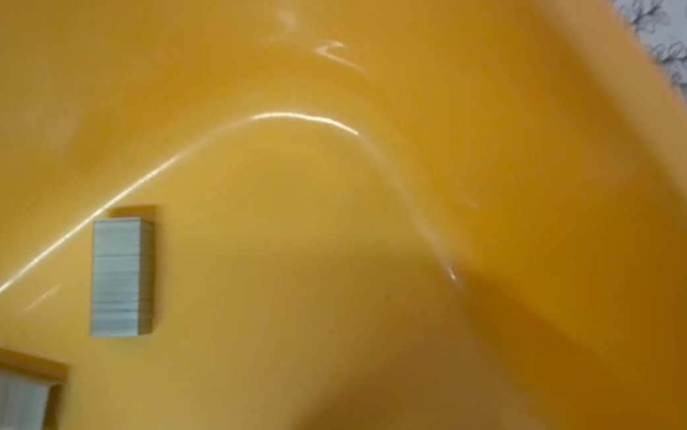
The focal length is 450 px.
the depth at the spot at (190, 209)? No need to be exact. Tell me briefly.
Roughly 111 millimetres from the viewpoint.
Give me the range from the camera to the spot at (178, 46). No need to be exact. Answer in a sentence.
I'd say 93 millimetres.
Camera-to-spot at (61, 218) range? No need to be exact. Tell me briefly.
Maybe 109 millimetres.
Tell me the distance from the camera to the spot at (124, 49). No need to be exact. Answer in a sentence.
I'd say 88 millimetres.
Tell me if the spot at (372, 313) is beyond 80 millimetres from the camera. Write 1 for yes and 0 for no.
1
